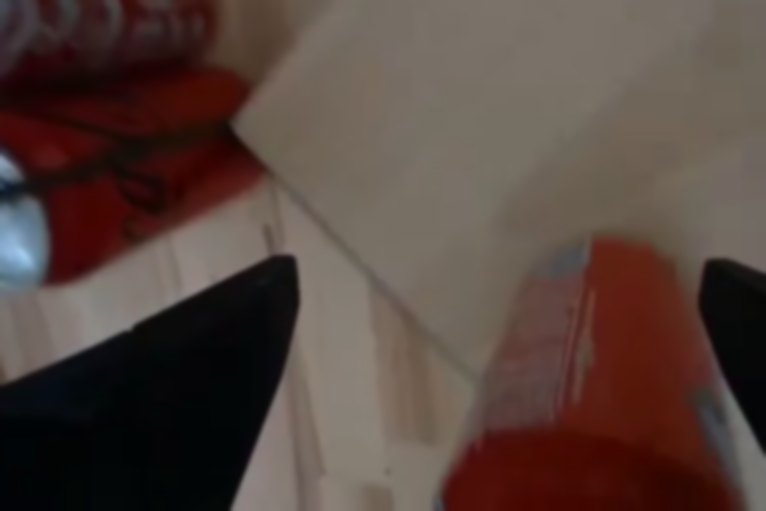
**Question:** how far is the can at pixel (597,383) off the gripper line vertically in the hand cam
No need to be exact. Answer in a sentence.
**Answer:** You need 1 inch down.

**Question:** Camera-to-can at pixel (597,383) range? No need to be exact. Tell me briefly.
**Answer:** Close to 5 inches.

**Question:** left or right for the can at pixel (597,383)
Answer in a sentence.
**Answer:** For the can at pixel (597,383), it's right.

